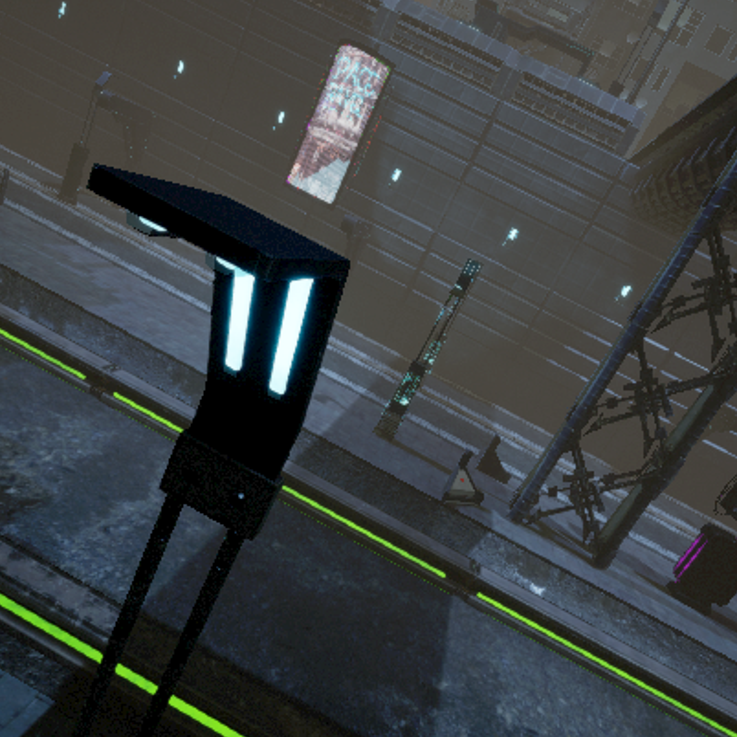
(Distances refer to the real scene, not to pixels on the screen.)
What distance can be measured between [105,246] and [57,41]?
14.5 metres

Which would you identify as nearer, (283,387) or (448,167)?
(283,387)

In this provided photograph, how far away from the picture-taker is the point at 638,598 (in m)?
15.0

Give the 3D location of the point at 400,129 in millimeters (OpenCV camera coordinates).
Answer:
(1436, -10740, 28034)

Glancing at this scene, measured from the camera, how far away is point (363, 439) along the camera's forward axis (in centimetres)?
1666

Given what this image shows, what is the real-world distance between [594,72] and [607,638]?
36094 mm

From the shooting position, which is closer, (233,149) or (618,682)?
(618,682)

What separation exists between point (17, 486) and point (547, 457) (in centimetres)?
1235

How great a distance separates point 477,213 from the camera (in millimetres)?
27941

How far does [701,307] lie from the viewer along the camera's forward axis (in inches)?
561

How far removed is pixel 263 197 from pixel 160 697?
29307 mm

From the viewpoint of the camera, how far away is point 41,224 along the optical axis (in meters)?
21.7

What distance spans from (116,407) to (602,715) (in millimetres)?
12831

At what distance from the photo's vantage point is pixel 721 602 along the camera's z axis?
15.9 m

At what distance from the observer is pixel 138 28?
29.7m

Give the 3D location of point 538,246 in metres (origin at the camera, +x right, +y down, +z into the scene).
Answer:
(7.73, -5.43, 27.64)

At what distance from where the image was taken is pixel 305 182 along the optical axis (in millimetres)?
29086

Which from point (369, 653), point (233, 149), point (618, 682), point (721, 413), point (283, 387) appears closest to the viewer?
point (283, 387)

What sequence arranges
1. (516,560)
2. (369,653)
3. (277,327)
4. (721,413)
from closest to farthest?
(277,327) → (369,653) → (516,560) → (721,413)

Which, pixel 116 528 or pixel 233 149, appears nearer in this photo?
pixel 116 528

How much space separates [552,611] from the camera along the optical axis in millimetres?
13068

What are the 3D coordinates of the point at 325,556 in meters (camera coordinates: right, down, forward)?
(-0.94, 4.10, 12.34)

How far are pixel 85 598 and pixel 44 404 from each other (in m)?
6.72
